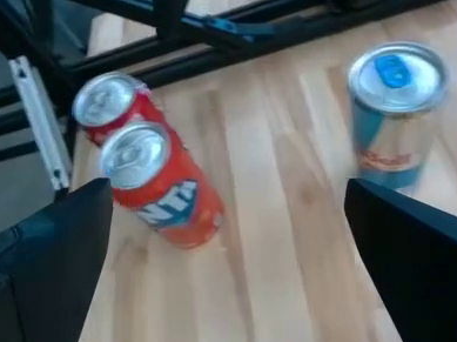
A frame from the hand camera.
Would you say the red can located at (114, 102) is left or right of the gripper?
Left
Would you say the blue can located at (398, 73) is left or right of the gripper?
Right
Would you say the orange can located at (163, 189) is left or right of the gripper?
Left
How far ahead along the tool axis is the red can located at (114, 102) from the TCP?
0.197 metres
how far till the fingertips are even with the orange can located at (163, 189)
0.135 metres
What's the distance to the blue can located at (398, 73) from the camera position?
0.218 metres
Up or down, going by the wrist camera, to point the end effector at the blue can located at (398, 73)?
Up
